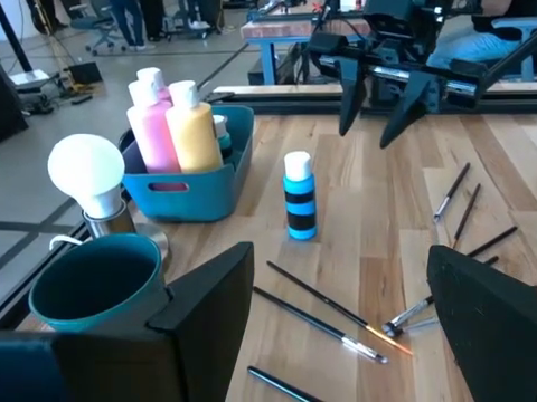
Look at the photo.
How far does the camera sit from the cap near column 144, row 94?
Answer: Roughly 39.2 cm
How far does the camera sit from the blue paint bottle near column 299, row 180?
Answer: Roughly 37.3 cm
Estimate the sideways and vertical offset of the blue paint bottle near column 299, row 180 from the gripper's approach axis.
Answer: 2.4 cm left; 4.9 cm down
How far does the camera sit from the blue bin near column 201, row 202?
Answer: Roughly 42.7 cm
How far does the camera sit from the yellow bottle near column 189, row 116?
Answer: Roughly 38.5 cm
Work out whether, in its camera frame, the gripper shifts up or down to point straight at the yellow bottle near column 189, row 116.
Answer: Up
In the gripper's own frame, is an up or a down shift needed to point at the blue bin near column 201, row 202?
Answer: Down
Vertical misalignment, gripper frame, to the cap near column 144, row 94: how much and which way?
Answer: 3.4 cm up
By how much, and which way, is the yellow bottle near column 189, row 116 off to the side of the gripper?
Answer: 14.2 cm left
